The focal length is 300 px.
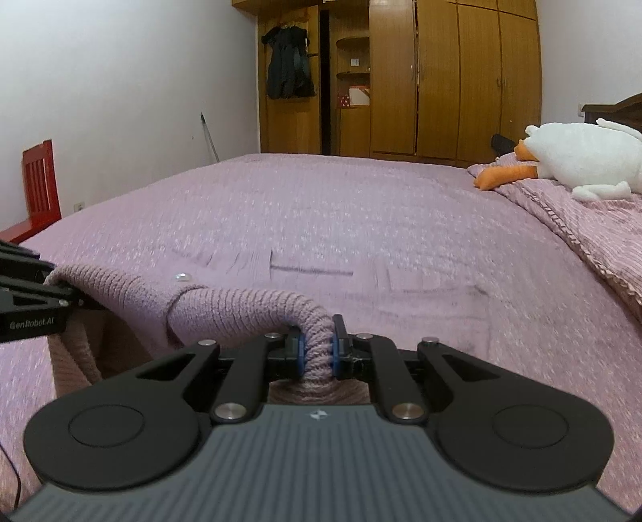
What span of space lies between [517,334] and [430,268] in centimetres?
17.7

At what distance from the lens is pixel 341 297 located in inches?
14.89

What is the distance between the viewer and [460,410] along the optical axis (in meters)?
0.053

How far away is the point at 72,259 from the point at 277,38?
328.2cm

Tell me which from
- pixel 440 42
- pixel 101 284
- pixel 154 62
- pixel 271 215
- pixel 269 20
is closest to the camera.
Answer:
pixel 101 284

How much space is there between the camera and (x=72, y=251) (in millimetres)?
501

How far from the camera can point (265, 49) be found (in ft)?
9.837

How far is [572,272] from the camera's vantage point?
1.404 ft

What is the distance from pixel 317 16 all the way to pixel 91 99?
2.436m

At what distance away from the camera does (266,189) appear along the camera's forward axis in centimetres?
89.1

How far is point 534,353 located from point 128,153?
245.6cm

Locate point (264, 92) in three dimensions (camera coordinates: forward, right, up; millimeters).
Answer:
(3290, -721, 1975)

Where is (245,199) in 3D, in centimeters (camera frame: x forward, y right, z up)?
(79.2, -21.0, 14.6)

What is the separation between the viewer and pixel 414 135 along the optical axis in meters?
2.529

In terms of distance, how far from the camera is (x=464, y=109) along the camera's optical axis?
7.535ft

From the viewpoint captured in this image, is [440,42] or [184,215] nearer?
[184,215]

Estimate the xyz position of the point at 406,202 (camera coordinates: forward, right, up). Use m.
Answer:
(0.777, 0.223, 0.137)

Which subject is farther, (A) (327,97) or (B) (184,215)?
(A) (327,97)

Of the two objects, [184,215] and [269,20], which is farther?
[269,20]

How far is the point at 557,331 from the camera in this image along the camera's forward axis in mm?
298

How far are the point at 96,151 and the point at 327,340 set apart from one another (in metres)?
2.239

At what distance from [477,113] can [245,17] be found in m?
2.772

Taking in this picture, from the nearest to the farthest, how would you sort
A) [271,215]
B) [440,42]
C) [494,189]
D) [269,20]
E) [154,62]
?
[271,215] → [494,189] → [154,62] → [440,42] → [269,20]
